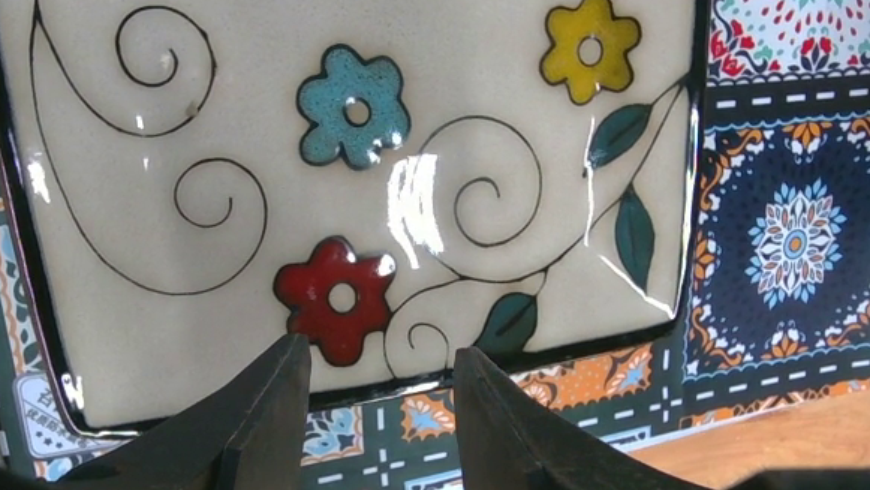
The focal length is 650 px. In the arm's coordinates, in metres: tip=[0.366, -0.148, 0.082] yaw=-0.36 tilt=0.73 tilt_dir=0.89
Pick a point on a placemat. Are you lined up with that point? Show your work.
Placemat: at (830, 9)
Spot straight below the gripper: (331, 300)
Gap right in the picture ≈ 0.192 m
Gap up in the picture ≈ 0.103 m
Picture right, in the arm's axes = (cos(yaw), sin(yaw)) = (cos(-0.36), sin(-0.36)) = (0.936, -0.352)
Picture up, in the arm's axes = (-sin(yaw), cos(yaw)) = (0.352, 0.936)
Move = gap right × picture right + gap up × picture up = 0.192 × (0.936, -0.352) + 0.103 × (0.352, 0.936) = (0.216, 0.029) m
Goal = tip + move = (0.366, -0.148) + (0.216, 0.029) = (0.582, -0.119) m
Distance to move = √(0.216² + 0.029²) = 0.218 m
Lined up (within 0.02 m)? 0.218 ≥ 0.02, so no
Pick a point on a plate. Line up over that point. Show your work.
Plate: at (345, 117)
Spot straight below the gripper: (331, 300)
Gap right in the picture ≈ 0.004 m
Gap up in the picture ≈ 0.056 m
Picture right, in the arm's axes = (cos(yaw), sin(yaw)) = (cos(-0.36), sin(-0.36)) = (0.936, -0.352)
Picture up, in the arm's axes = (-sin(yaw), cos(yaw)) = (0.352, 0.936)
Move = gap right × picture right + gap up × picture up = 0.004 × (0.936, -0.352) + 0.056 × (0.352, 0.936) = (0.023, 0.051) m
Goal = tip + move = (0.366, -0.148) + (0.023, 0.051) = (0.389, -0.097) m
Distance to move = √(0.023² + 0.051²) = 0.056 m
Lined up already (within 0.02 m)? 0.056 ≥ 0.02, so no
